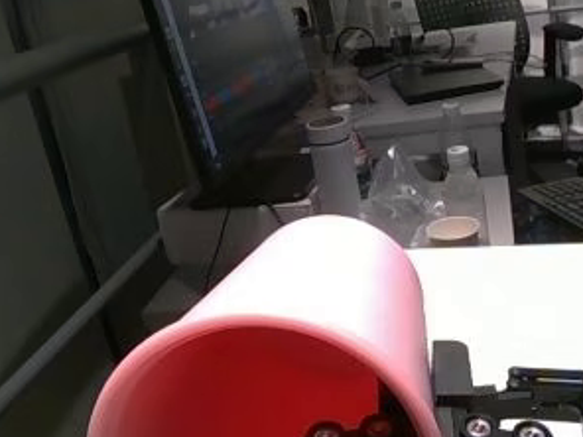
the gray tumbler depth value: 46.3 in
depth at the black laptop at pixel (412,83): 73.4 in
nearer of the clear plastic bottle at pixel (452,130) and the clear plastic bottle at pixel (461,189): The clear plastic bottle at pixel (461,189)
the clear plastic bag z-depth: 47.6 in
